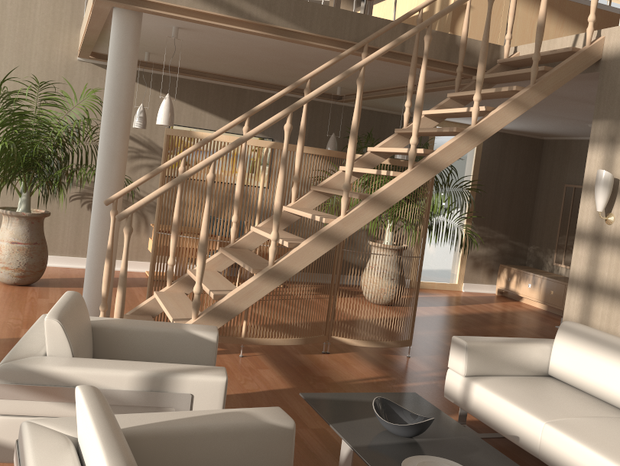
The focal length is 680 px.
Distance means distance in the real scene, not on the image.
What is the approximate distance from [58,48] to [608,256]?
20.2 ft

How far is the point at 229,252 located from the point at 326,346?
5.22 ft

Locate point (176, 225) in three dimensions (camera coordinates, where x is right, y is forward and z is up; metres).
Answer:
(-0.92, 4.71, 0.05)

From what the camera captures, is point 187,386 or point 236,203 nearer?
point 187,386

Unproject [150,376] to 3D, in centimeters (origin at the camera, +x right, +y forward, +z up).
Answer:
(-64, 275, -57)

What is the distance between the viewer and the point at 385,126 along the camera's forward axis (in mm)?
9142

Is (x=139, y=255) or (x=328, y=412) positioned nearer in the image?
(x=328, y=412)

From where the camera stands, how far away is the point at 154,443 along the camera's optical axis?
2193 mm

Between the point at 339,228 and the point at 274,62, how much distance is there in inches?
121

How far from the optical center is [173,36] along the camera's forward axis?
5463mm

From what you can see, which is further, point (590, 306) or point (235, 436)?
point (590, 306)

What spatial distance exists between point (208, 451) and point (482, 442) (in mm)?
1500

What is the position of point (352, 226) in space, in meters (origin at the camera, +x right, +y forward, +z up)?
(0.26, 4.15, 0.04)

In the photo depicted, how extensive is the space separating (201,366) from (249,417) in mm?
569

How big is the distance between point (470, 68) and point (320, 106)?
345 centimetres

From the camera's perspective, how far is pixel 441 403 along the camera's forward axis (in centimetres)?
466

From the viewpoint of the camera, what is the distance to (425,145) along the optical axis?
751 cm

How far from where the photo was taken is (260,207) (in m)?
5.07

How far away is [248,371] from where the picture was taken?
15.9ft

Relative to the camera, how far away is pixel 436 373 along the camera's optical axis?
5401 millimetres

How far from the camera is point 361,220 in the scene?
164 inches

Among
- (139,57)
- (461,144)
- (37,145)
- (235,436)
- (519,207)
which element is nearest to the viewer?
(235,436)

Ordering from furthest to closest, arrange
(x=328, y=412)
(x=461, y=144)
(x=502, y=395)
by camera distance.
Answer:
(x=461, y=144) > (x=502, y=395) > (x=328, y=412)
